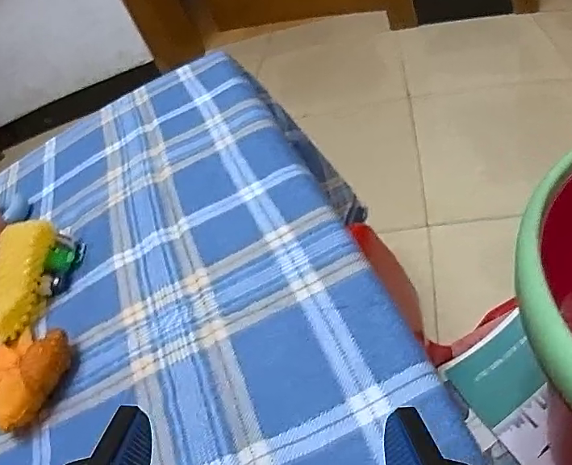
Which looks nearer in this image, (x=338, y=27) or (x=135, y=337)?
(x=135, y=337)

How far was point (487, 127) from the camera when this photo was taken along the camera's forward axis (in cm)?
113.6

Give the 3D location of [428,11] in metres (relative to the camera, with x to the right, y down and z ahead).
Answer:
(0.495, -0.779, 1.576)

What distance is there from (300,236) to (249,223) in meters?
0.03

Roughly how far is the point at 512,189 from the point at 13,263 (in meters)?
0.96

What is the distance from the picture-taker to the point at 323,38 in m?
1.76

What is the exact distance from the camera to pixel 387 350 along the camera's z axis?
18.8 cm

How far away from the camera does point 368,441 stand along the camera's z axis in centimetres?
16.4

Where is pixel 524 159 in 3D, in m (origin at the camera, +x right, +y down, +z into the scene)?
(0.534, -0.174, 1.024)

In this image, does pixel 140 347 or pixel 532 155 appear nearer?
pixel 140 347

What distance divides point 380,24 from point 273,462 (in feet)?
5.90

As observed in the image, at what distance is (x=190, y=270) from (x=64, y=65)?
6.485ft

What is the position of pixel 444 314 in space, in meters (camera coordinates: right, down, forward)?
(0.274, 0.137, 0.825)

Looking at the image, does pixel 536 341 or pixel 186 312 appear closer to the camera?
pixel 536 341

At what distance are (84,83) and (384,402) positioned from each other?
2.10 meters

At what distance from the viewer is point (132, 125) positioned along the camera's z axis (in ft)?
1.36

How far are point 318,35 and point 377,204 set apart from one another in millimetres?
997

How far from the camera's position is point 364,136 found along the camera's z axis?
4.113 ft

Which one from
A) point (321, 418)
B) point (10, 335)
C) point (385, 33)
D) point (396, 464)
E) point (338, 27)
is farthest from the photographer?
point (338, 27)

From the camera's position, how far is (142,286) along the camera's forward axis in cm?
26.3

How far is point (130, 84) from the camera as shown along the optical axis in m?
1.93

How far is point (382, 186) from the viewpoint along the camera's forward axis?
110.3cm

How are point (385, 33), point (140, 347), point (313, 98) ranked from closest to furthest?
point (140, 347), point (313, 98), point (385, 33)
